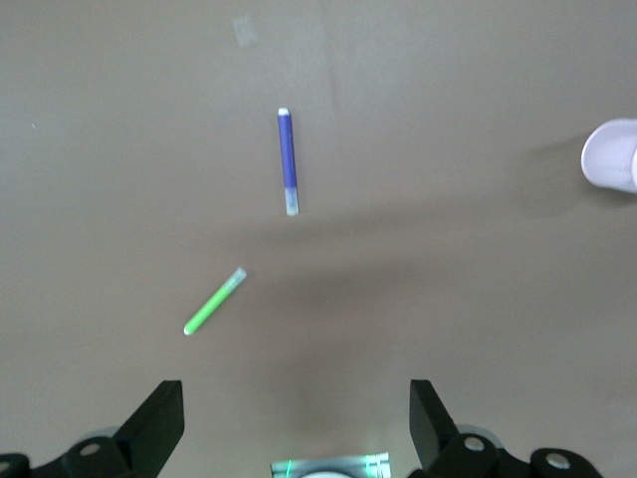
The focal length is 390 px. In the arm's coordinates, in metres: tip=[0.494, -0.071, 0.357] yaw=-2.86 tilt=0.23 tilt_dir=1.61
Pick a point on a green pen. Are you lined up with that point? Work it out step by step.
Green pen: pixel (215, 301)
Going straight down, the gripper lands at: (328, 205)
Offset right in the image ≈ -0.164 m
Offset up in the image ≈ -0.135 m
Image right, in the arm's axes = (cos(yaw), sin(yaw)) = (cos(-2.86), sin(-2.86)) = (-0.961, -0.278)
Image up, in the arm's axes = (-sin(yaw), cos(yaw)) = (0.278, -0.961)
Move = offset right × image right + offset up × image up = -0.164 × (-0.961, -0.278) + (-0.135) × (0.278, -0.961) = (0.120, 0.175) m
Goal = tip + move = (0.494, -0.071) + (0.120, 0.175) = (0.614, 0.104) m
Distance to move = √(0.120² + 0.175²) = 0.212 m
Lined up (within 0.02 m)? 0.212 ≥ 0.02, so no
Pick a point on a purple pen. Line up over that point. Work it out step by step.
Purple pen: pixel (284, 114)
Going straight down, the gripper lands at: (328, 205)
Offset right in the image ≈ -0.054 m
Offset up in the image ≈ 0.117 m
Image right, in the arm's axes = (cos(yaw), sin(yaw)) = (cos(-2.86), sin(-2.86)) = (-0.961, -0.278)
Image up, in the arm's axes = (-sin(yaw), cos(yaw)) = (0.278, -0.961)
Move = offset right × image right + offset up × image up = -0.054 × (-0.961, -0.278) + 0.117 × (0.278, -0.961) = (0.084, -0.097) m
Goal = tip + move = (0.494, -0.071) + (0.084, -0.097) = (0.578, -0.168) m
Distance to move = √(0.084² + (-0.097)²) = 0.128 m
Lined up to begin with (within 0.02 m)? 0.128 ≥ 0.02, so no
